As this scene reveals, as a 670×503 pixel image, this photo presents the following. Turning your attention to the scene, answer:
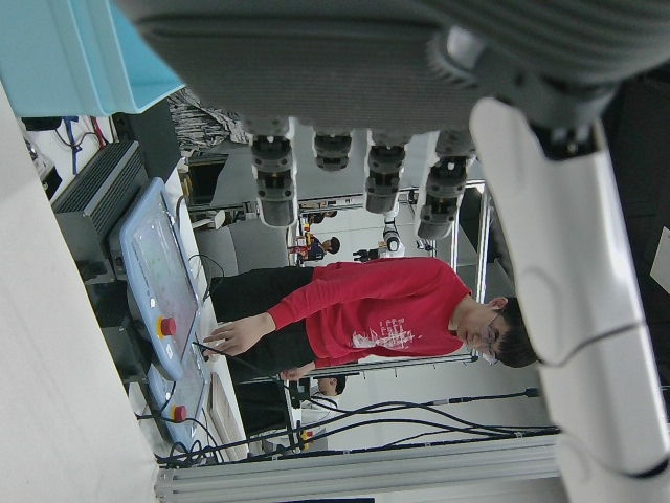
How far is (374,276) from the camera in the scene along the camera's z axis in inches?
59.15

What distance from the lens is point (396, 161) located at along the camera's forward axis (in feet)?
0.68

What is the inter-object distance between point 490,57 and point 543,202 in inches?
0.93

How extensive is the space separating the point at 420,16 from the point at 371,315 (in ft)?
5.00

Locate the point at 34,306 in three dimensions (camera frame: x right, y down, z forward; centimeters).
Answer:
(-30.2, 5.7, 48.1)

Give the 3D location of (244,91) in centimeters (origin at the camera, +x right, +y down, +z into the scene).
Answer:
(-1.6, -2.8, 8.5)

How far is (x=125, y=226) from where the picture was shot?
689 mm

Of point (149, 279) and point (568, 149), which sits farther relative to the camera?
point (149, 279)

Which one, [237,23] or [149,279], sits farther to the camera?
[149,279]

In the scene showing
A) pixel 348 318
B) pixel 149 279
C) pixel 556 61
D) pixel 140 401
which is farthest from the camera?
pixel 348 318

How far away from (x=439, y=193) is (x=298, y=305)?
3.919 feet

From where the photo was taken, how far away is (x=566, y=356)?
81mm

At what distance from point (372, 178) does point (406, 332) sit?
140.5 cm

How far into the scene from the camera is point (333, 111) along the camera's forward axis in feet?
0.29

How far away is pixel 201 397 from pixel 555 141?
1.16m

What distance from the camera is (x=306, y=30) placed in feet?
0.23

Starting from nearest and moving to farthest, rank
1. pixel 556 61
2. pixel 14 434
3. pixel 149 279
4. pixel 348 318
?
pixel 556 61, pixel 14 434, pixel 149 279, pixel 348 318

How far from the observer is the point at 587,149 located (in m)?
0.07

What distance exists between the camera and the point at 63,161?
27.73 inches

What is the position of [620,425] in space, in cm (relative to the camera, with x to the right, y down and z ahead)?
(4.6, 2.9, 7.9)

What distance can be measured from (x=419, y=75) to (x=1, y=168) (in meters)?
0.50

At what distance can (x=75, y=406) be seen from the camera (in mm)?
536

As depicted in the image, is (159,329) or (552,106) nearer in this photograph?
(552,106)
